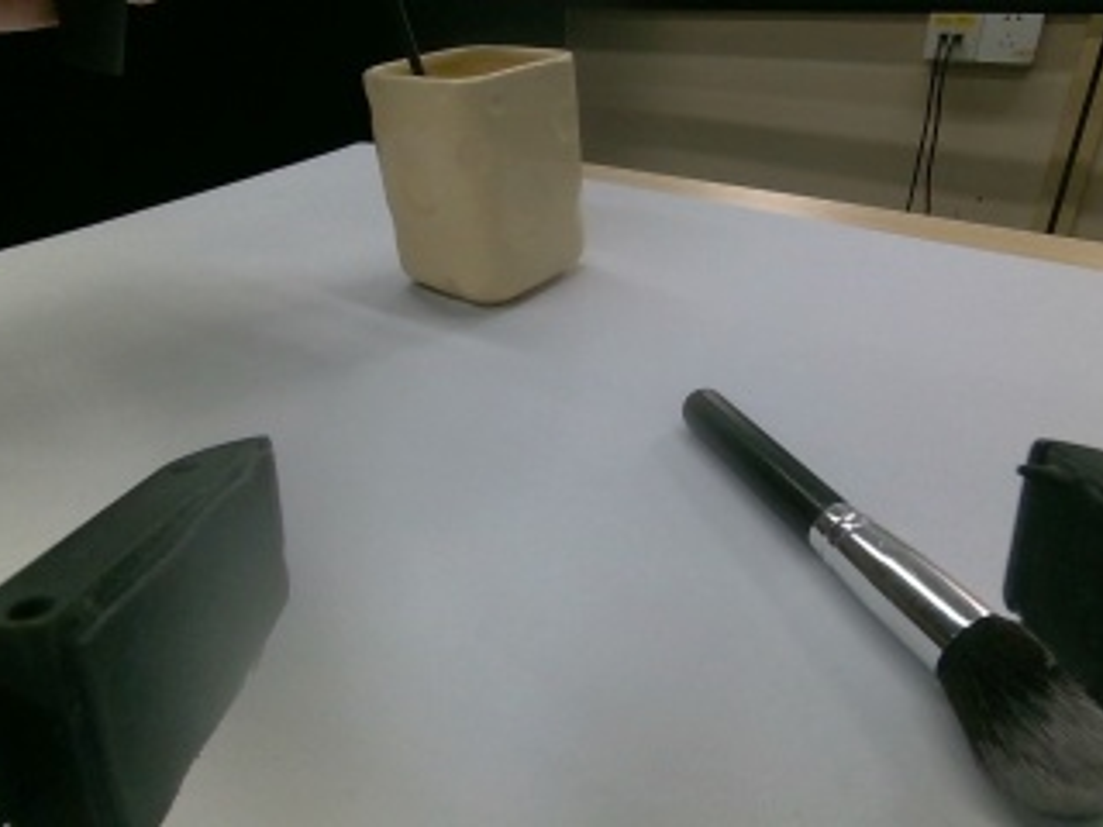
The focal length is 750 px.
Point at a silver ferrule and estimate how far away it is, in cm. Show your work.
Location: (911, 594)
Opposite edges: (828, 508), (958, 637)
Apparent size = √((958 - 828)² + (637 - 508)²) = 183 px
Real size ≈ 4.9 cm
Depth = focal length · real size / apparent size = 750 · 4.9 / 183 = 20.1 cm
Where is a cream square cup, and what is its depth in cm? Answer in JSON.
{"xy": [477, 125], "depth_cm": 32.3}
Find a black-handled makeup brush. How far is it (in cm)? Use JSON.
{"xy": [1056, 749], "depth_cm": 14.7}
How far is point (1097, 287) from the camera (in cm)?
35.2
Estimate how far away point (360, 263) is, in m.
0.440
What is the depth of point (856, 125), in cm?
141.9
